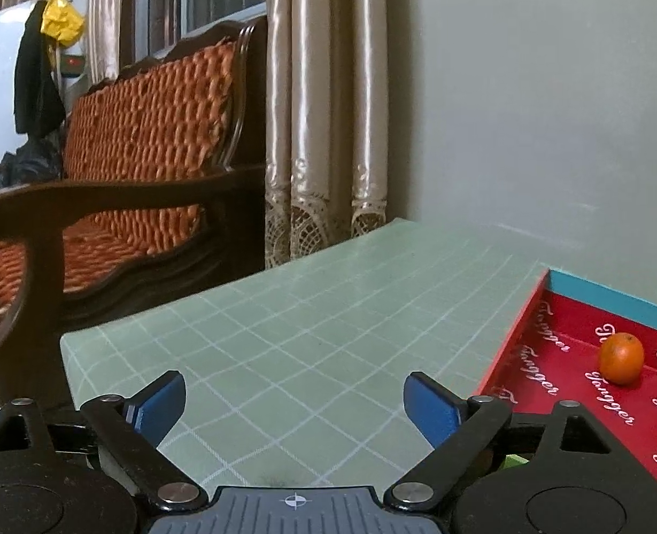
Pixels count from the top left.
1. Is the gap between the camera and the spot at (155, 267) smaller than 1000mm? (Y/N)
Y
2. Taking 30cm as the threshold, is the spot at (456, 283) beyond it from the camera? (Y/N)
Y
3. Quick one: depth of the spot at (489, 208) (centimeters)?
Around 60.6cm.
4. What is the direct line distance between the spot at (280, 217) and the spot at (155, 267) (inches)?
They're about 9.9in apart.
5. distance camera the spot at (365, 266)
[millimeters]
It's roughly 458mm from the lens.
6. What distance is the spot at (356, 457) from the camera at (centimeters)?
About 20.3cm from the camera.
